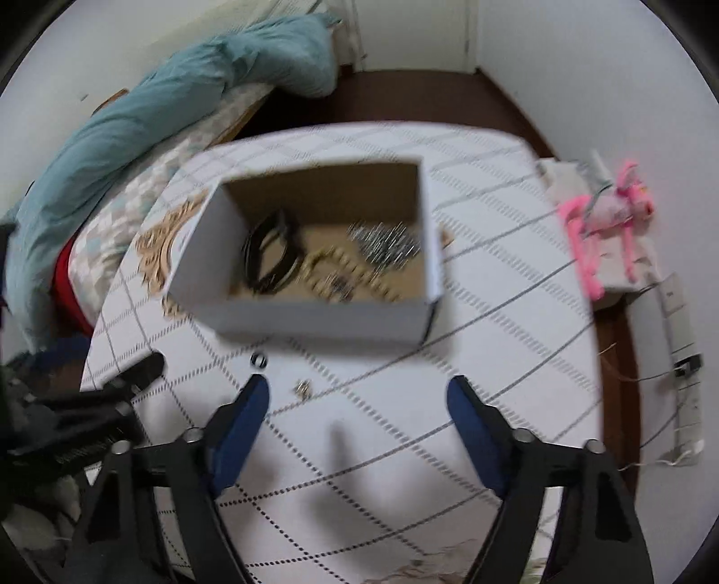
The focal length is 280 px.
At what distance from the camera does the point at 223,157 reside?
0.36 meters

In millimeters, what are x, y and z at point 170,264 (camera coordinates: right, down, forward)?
(-224, -49, 274)

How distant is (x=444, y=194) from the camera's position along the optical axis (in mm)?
262

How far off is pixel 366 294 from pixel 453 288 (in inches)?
2.76

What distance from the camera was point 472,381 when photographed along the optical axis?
0.594 ft

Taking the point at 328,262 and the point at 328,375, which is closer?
the point at 328,375

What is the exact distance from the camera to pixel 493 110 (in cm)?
113.6

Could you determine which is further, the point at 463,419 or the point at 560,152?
the point at 560,152

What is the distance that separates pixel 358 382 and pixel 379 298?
0.221ft

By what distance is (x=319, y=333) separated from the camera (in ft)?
0.64

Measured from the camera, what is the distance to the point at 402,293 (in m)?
0.21

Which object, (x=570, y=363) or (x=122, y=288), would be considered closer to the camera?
(x=570, y=363)

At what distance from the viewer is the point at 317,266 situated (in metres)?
0.24

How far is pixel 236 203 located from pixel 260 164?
0.14 meters

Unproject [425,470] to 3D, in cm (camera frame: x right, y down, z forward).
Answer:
(4.5, 11.1, 15.9)

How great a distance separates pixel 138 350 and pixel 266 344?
6.49 inches

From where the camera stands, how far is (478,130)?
31.6cm

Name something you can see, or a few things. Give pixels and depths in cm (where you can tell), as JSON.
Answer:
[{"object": "patterned table", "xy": [494, 288], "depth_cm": 21.0}, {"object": "power strip", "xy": [683, 360]}, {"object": "small earring", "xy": [302, 387], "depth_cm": 19.5}, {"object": "pink plush toy", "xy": [616, 211]}, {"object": "black bracelet", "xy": [270, 256]}, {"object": "small ring", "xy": [257, 360]}]
